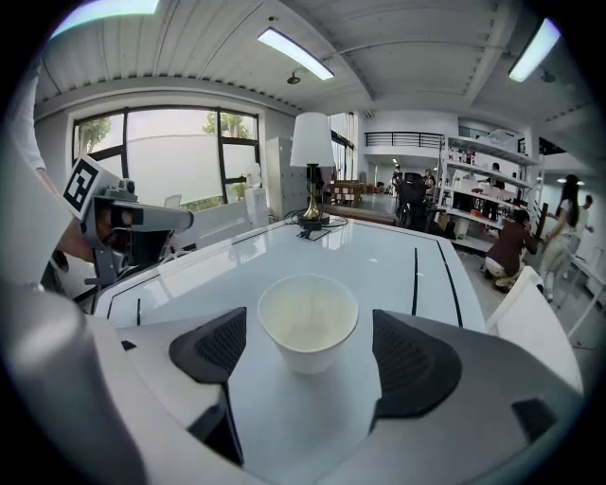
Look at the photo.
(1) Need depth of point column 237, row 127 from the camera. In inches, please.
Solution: ~93.4 in
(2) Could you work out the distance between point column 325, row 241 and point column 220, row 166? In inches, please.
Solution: ~119.0 in
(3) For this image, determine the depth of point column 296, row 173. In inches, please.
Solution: ~122.0 in
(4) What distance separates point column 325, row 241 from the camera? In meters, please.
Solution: ~0.374 m
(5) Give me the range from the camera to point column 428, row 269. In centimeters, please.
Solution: ~23.4 cm
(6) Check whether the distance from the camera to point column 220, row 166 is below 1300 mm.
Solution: no
